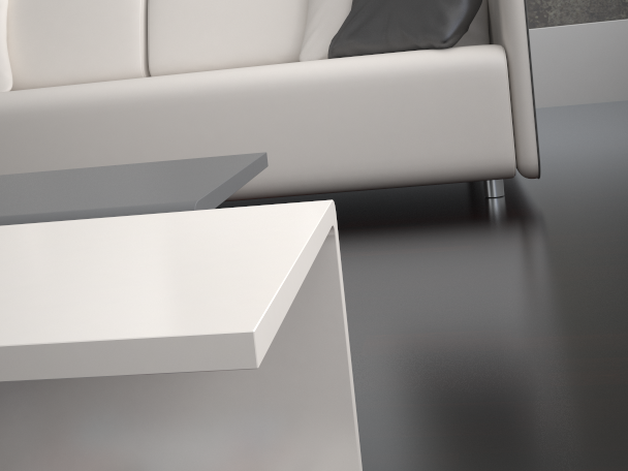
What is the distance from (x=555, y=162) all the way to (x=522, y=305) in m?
1.40

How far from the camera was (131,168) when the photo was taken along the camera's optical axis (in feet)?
3.13

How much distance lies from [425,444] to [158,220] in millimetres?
474

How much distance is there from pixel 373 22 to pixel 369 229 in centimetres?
65

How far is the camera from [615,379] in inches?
43.4

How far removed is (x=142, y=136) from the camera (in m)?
2.25

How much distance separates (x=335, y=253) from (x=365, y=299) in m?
0.88

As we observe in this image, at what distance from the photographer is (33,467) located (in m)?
0.72

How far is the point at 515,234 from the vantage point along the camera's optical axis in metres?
1.86

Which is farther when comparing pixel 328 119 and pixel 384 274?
pixel 328 119

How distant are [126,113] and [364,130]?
0.59 metres

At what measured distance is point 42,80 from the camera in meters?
2.83

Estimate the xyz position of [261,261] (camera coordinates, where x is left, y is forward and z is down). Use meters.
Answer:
(0.03, 0.48, 0.01)

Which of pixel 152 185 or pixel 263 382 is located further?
pixel 152 185

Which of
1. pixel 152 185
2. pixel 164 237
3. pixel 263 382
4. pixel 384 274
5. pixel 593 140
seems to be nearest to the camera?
pixel 164 237

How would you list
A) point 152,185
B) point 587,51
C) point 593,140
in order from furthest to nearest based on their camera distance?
1. point 587,51
2. point 593,140
3. point 152,185

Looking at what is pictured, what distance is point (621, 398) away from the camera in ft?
3.44

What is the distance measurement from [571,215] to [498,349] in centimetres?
83

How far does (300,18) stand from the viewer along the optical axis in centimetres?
271

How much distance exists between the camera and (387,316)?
4.68 feet

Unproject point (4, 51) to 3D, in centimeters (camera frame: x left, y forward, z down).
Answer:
(97, 279, -57)

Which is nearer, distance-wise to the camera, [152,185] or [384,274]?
[152,185]

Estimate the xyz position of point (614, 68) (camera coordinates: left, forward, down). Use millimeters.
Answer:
(-1442, 4317, -798)
